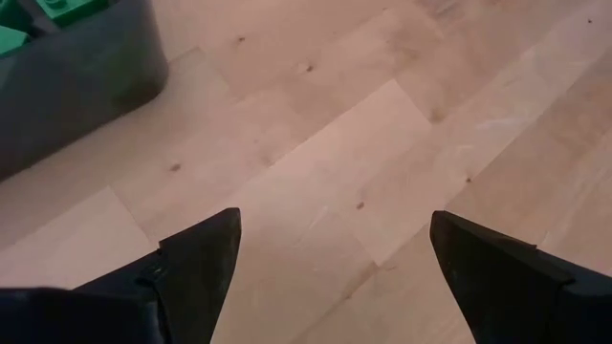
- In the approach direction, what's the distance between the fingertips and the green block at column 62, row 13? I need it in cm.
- The green block at column 62, row 13 is 9.3 centimeters ahead.
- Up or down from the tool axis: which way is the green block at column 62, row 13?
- Move the gripper up.
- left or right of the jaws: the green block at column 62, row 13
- Left, no doubt.
